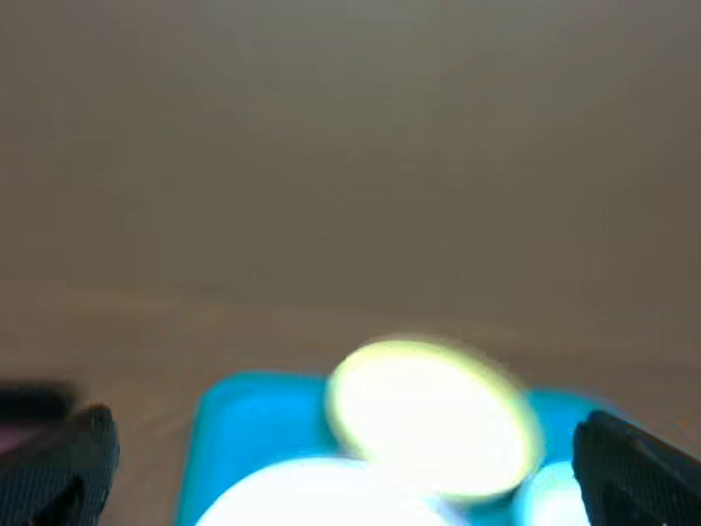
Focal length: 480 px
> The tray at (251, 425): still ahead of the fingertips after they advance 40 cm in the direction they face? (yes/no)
No.
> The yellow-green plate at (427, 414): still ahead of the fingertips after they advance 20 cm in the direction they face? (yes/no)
Yes.
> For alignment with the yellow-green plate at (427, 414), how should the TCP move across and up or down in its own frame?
7.6 cm right; 25.4 cm down.
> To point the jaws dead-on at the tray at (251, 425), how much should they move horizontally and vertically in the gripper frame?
8.2 cm left; 22.9 cm down.
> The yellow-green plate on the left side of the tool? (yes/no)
No.
